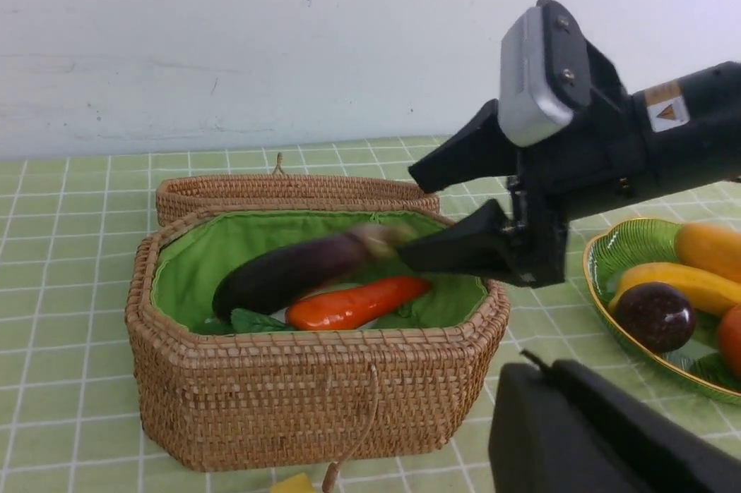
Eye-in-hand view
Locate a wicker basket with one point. (317, 400)
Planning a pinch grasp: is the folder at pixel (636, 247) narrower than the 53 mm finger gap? can't see any folder
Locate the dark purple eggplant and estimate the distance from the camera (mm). (289, 271), 490 mm
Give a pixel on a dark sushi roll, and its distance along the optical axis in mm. no dark sushi roll visible
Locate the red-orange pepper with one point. (356, 302)
